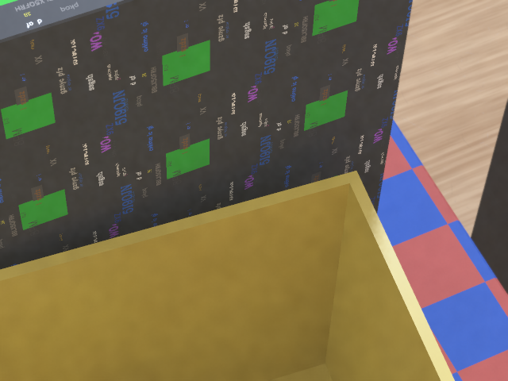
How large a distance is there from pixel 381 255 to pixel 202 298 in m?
0.098

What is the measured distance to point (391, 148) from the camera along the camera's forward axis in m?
0.884

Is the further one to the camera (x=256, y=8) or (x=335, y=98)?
(x=335, y=98)

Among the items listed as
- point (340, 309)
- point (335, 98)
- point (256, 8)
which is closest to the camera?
point (256, 8)

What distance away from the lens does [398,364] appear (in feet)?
2.182

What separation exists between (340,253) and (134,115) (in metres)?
0.146

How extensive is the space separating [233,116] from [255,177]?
52mm

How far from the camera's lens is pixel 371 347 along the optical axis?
27.61 inches

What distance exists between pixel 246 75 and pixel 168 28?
0.183 feet

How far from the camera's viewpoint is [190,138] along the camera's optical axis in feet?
2.092

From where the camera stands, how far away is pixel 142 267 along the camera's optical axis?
26.06 inches

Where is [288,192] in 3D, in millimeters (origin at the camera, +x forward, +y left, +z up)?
(660, -15, -1)

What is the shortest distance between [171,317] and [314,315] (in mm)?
82

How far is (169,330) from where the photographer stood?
2.348ft

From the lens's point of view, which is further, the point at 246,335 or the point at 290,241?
the point at 246,335

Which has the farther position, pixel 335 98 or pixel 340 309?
pixel 340 309

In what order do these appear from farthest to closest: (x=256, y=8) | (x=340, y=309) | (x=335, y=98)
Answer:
(x=340, y=309) → (x=335, y=98) → (x=256, y=8)

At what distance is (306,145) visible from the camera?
0.681 m

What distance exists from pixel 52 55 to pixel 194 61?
0.063 meters

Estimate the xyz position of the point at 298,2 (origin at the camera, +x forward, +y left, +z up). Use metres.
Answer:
(0.596, -0.017, 0.073)

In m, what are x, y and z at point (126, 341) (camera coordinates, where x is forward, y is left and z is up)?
(0.710, 0.059, -0.070)

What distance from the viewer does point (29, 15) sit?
0.547 metres

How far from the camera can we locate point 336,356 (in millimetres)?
774
